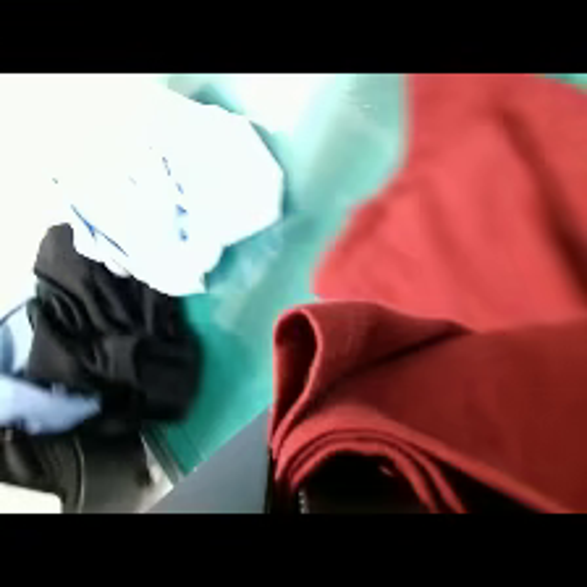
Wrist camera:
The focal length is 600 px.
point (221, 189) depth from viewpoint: 52.5 centimetres
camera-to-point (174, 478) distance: 61.9 centimetres
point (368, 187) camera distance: 42.6 centimetres
